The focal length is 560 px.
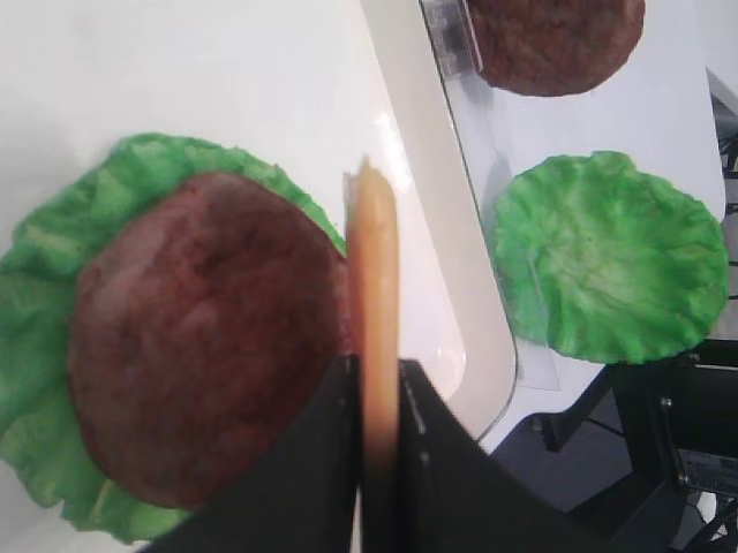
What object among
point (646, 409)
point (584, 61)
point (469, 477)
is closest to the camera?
point (469, 477)

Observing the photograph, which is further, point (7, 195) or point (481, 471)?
point (7, 195)

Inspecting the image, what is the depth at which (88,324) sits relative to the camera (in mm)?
134

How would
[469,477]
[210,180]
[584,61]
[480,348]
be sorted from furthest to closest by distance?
[480,348] > [584,61] > [210,180] > [469,477]

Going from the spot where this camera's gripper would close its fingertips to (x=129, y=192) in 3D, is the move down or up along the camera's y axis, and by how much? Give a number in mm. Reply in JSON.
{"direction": "up", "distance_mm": 44}

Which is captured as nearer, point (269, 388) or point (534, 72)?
point (269, 388)

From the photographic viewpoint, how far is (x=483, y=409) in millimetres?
277

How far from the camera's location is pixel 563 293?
310 millimetres

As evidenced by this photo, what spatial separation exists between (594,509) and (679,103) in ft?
1.193

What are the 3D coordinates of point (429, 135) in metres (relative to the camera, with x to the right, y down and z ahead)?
(0.027, -0.053, 0.261)

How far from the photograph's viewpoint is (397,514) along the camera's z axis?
0.301ft

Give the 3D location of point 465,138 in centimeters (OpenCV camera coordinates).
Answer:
(5.2, -6.1, 30.7)

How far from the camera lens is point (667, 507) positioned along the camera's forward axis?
44.5 cm

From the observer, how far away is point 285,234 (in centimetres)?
17.1

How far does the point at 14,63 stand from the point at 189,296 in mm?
86

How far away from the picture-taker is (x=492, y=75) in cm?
28.4

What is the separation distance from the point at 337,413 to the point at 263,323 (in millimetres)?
75

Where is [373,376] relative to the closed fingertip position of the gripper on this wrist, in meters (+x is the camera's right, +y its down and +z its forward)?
(-0.001, -0.008, -0.032)

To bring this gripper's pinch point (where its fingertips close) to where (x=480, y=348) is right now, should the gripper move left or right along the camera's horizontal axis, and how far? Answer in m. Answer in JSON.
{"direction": "right", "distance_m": 0.055}

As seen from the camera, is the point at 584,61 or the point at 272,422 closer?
the point at 272,422

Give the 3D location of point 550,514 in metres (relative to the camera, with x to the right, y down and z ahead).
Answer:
(0.021, 0.030, 0.065)

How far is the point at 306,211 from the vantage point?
197mm

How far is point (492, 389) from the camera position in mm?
280

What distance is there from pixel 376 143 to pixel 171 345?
144 mm

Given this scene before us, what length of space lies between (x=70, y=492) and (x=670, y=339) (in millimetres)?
268

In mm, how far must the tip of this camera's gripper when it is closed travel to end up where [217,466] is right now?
57

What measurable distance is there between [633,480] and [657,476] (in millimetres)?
18
